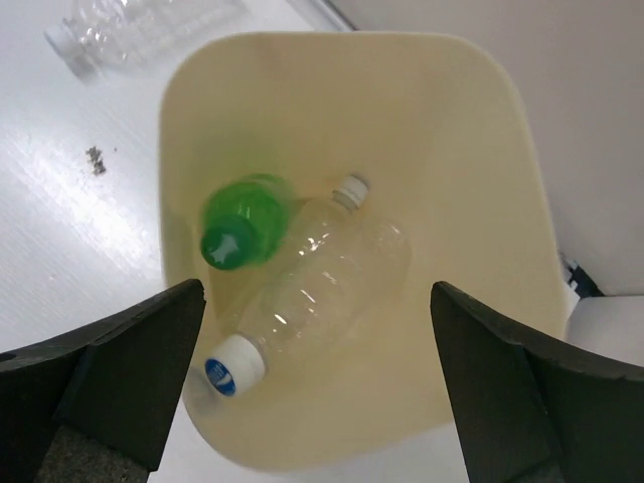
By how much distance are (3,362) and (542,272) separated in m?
0.237

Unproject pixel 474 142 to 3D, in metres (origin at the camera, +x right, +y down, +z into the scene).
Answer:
(0.096, -0.065, 0.264)

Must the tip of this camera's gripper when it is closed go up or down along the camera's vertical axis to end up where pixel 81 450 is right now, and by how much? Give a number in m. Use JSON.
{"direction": "down", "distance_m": 0.023}

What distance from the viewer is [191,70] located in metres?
0.186

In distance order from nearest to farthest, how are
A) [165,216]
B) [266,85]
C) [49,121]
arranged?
1. [165,216]
2. [266,85]
3. [49,121]

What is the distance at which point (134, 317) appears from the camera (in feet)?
0.337

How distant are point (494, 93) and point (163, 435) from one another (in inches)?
9.55

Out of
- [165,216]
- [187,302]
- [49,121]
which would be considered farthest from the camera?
[49,121]

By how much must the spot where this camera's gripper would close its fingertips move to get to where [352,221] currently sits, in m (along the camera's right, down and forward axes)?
(0.028, -0.036, 0.247)

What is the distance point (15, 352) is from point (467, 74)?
251mm

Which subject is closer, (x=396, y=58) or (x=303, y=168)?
(x=396, y=58)

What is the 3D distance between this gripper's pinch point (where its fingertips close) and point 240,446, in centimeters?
7.8

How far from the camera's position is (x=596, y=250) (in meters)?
0.519

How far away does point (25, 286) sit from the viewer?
368 mm

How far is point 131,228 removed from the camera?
0.403 meters

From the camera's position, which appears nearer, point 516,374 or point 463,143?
point 516,374

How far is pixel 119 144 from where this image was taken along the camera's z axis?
0.415 metres

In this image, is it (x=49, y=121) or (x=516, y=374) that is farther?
(x=49, y=121)

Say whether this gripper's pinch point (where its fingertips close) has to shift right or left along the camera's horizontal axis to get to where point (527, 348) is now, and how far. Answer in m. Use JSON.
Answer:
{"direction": "right", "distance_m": 0.047}

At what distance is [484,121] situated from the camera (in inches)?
9.90

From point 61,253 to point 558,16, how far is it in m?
0.517

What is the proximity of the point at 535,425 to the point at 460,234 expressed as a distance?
0.232 meters

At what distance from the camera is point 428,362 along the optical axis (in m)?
0.258

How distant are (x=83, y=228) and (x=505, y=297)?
38.8 cm

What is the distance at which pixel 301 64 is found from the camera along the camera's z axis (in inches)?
8.56

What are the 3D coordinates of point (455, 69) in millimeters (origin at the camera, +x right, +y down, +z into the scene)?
(76, -103, 240)

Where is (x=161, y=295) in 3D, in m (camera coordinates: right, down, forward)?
(-0.054, 0.018, 0.125)
